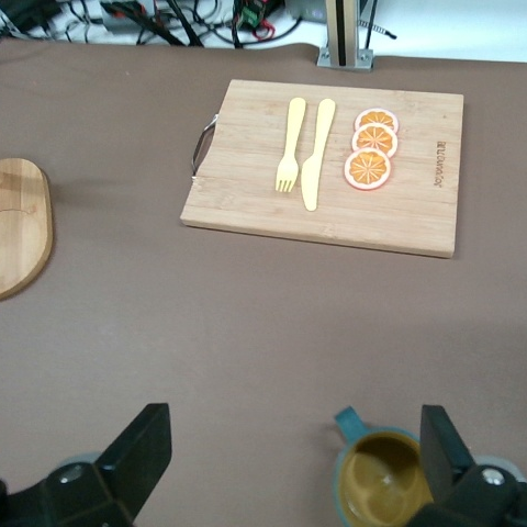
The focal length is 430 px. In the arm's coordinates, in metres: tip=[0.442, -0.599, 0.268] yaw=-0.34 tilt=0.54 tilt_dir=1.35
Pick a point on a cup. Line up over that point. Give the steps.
Cup: pixel (380, 488)
Spot straight below the gripper: (334, 454)
Error right in the picture ≈ 0.039 m
Error up in the picture ≈ -0.027 m
Picture right, in the arm's axes = (cos(yaw), sin(yaw)) = (cos(-0.34), sin(-0.34)) = (0.943, -0.333)
Picture up, in the arm's axes = (-sin(yaw), cos(yaw)) = (0.333, 0.943)
Move = error right × picture right + error up × picture up = 0.039 × (0.943, -0.333) + (-0.027) × (0.333, 0.943) = (0.028, -0.038) m
Goal = tip + move = (0.442, -0.599) + (0.028, -0.038) = (0.470, -0.637) m
Distance to move = √(0.028² + (-0.038)²) = 0.047 m
Lined up before the move (within 0.02 m)? 0.047 ≥ 0.02, so no
